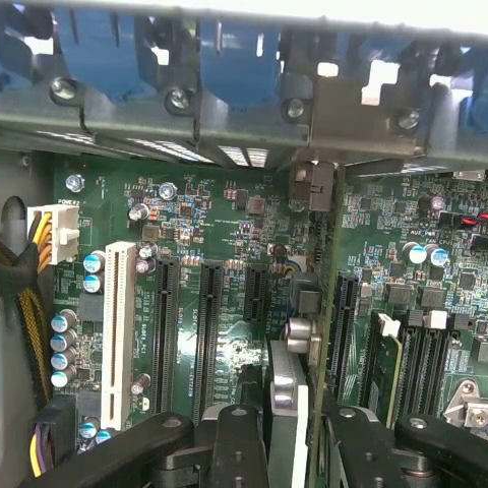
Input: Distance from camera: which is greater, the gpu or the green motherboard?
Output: the green motherboard
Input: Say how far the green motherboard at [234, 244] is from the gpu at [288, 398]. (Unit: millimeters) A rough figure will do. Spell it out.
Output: eighty-four millimetres
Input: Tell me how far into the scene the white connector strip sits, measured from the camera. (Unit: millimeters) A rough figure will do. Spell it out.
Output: one hundred seventy-nine millimetres
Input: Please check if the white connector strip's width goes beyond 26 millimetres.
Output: no
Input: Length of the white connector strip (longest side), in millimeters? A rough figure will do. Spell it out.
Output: eighty-seven millimetres
